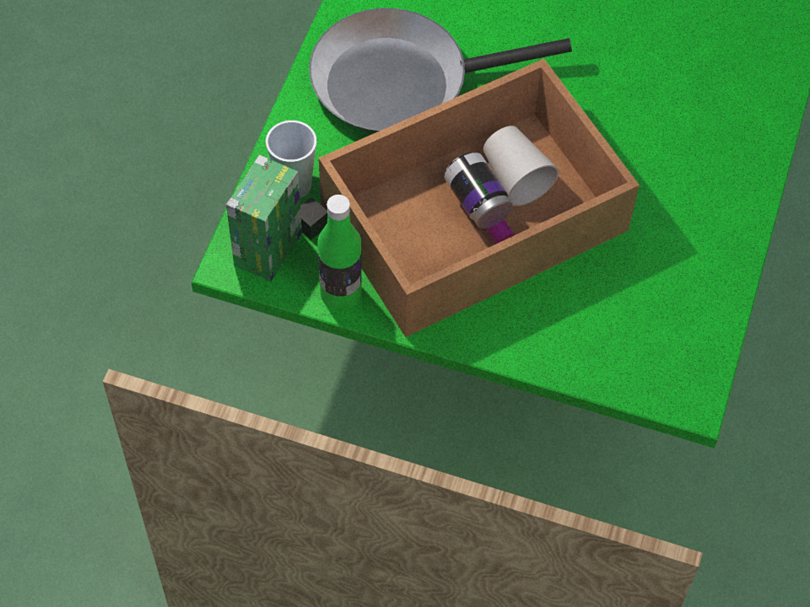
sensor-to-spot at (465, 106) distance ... 8.2 ft
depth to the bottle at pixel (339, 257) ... 7.7 ft
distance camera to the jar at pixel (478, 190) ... 8.0 ft
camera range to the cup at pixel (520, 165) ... 8.2 ft
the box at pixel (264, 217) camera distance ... 7.7 ft
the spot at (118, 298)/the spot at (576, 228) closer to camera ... the spot at (576, 228)
